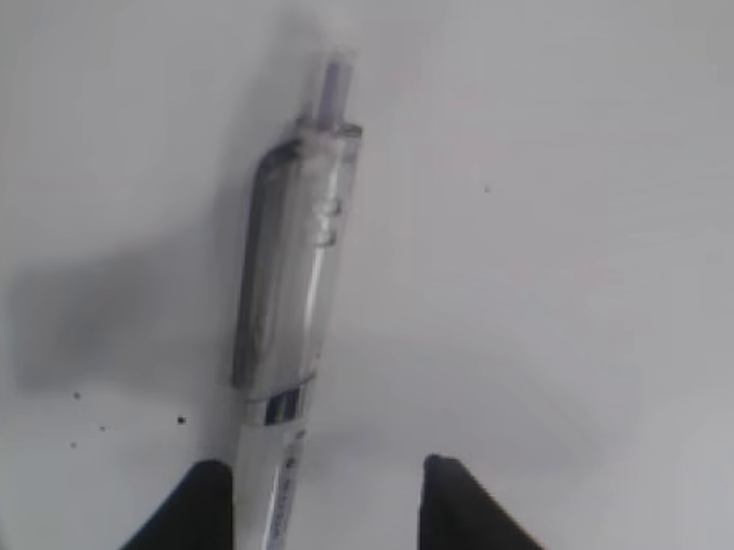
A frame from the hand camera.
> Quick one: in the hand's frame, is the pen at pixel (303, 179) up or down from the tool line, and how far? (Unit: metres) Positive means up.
0.050
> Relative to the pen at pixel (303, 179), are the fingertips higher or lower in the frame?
lower
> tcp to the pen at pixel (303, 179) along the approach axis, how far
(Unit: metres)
0.017
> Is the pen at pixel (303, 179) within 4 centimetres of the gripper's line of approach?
no
